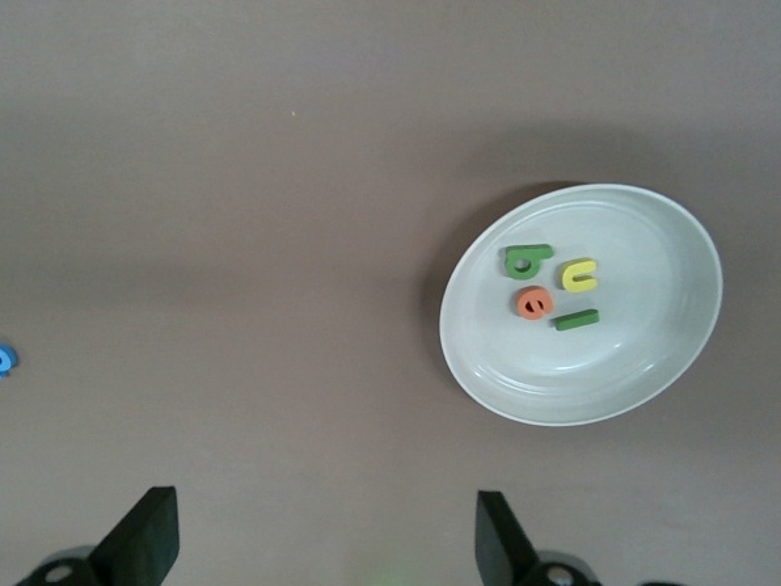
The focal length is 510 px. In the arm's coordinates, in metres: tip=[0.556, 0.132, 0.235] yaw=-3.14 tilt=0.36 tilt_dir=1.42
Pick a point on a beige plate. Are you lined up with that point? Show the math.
Beige plate: pixel (650, 379)
Where the gripper would land: (364, 250)
Error right in the image: about 0.227 m
Error up in the image: about -0.098 m
Image right, in the arm's axes = (cos(yaw), sin(yaw)) = (cos(-3.14), sin(-3.14)) = (-1.000, -0.002)
Image up, in the arm's axes = (-sin(yaw), cos(yaw)) = (0.002, -1.000)
Move = error right * image right + error up * image up = 0.227 * (-1.000, -0.002) + (-0.098) * (0.002, -1.000) = (-0.227, 0.098) m
Goal = tip + move = (0.556, 0.132) + (-0.227, 0.098) = (0.329, 0.230) m
Distance to move = sqrt((-0.227)^2 + 0.098^2) = 0.247 m
Lined up (within 0.02 m)? 0.247 >= 0.02, so no
